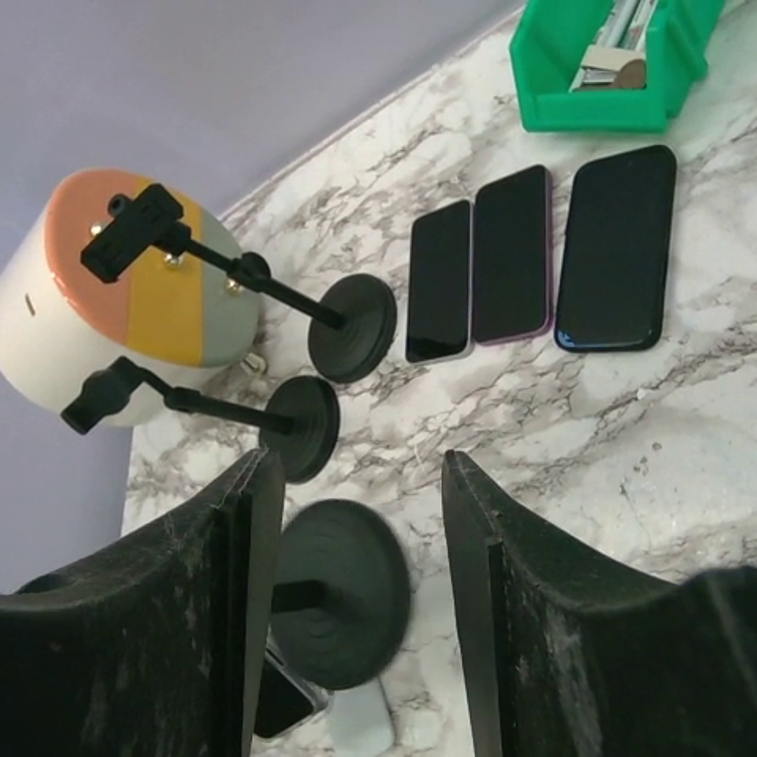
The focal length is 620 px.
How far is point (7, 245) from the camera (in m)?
0.892
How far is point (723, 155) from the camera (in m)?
0.413
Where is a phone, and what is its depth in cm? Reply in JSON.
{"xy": [615, 264], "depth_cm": 43.7}
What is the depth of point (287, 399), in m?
0.644
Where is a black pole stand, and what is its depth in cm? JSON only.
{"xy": [352, 330], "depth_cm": 59.9}
